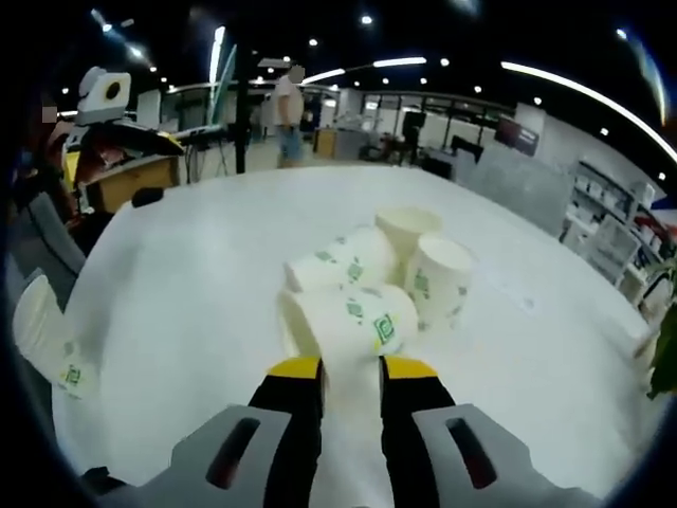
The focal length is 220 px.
What's the camera's distance to the point at 166,265?
Approximately 21.4 cm.
From where this photo was taken, how far away is the point at 426,346?
Approximately 18.0 cm.
I want to know how far the point at 316,216 is from the camera.
Approximately 37.4 cm.
Find the distance between the point at 372,412 and the camera.
Approximately 12.7 cm.
Let me check the distance from the point at 372,412 to the point at 286,195.
Approximately 42.7 cm.
Checking: how far is the point at 366,179 from my camera right now?
Approximately 65.0 cm.
